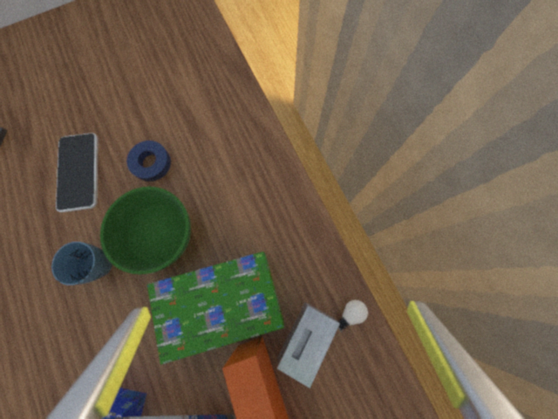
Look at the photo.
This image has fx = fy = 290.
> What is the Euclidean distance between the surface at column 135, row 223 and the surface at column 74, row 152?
Approximately 0.182 meters
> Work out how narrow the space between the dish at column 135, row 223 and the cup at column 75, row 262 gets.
Approximately 0.010 meters
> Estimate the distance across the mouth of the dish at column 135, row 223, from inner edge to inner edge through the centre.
Approximately 0.125 meters
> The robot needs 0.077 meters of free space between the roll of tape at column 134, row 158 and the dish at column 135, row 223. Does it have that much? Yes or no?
No
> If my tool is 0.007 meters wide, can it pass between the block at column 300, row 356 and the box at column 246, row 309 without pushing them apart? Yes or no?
Yes
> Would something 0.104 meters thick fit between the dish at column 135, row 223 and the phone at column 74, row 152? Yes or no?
No
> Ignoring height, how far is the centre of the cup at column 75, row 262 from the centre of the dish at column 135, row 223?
Approximately 0.108 meters
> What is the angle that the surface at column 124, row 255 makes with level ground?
Approximately 71 deg
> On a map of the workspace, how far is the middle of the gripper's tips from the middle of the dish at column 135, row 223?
Approximately 0.223 meters
